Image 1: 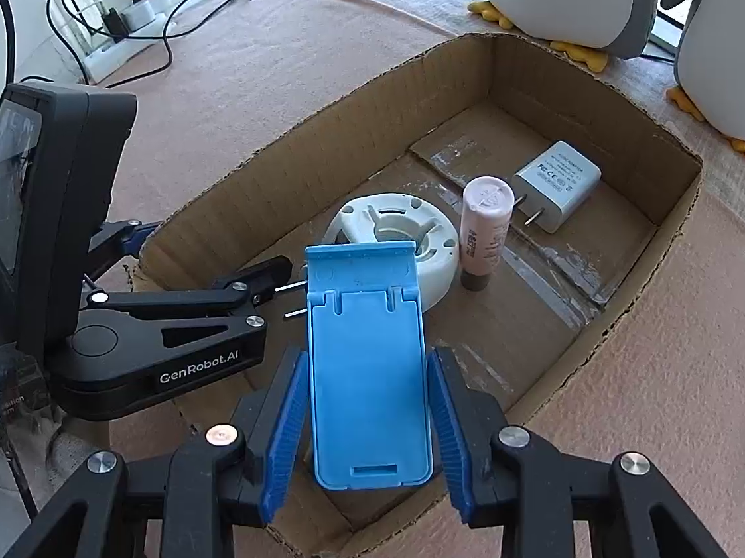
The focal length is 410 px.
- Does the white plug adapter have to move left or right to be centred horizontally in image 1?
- Left.
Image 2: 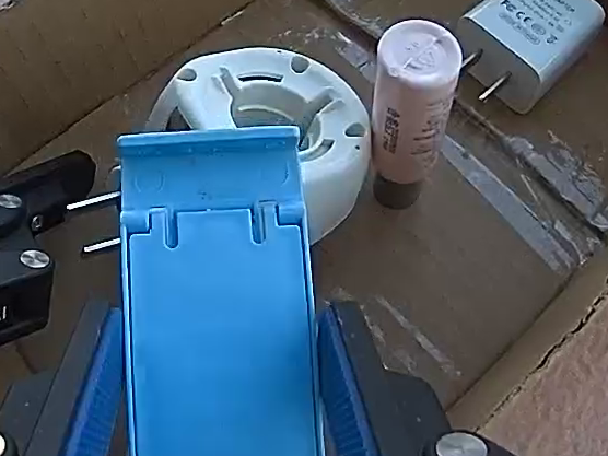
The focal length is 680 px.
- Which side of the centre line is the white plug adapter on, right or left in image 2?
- Right.
